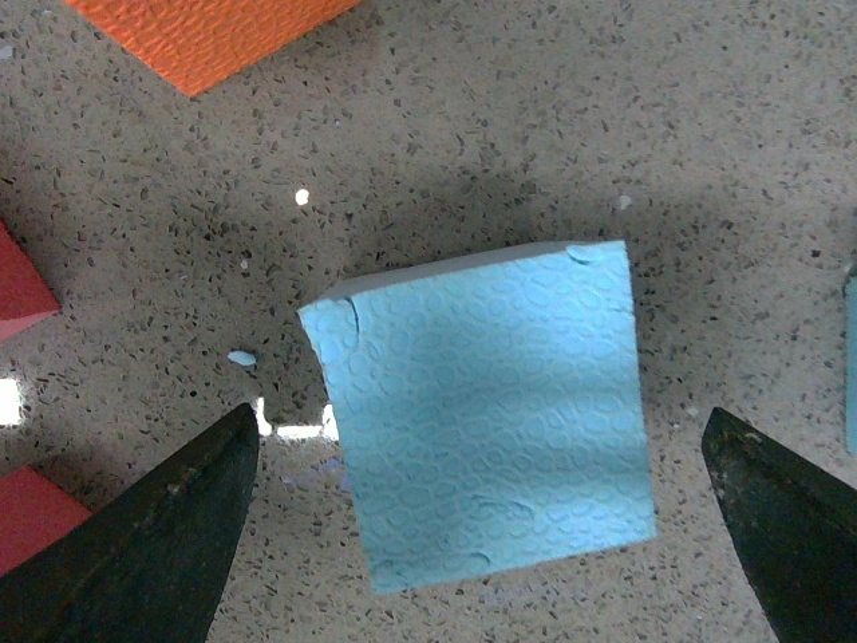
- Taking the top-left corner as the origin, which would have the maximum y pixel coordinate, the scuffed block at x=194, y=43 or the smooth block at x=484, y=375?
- the smooth block
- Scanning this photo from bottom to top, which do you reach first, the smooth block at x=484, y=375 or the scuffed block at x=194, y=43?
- the smooth block
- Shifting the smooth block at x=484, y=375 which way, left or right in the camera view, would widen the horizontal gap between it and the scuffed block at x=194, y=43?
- right
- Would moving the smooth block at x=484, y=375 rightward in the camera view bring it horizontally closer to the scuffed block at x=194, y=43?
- no
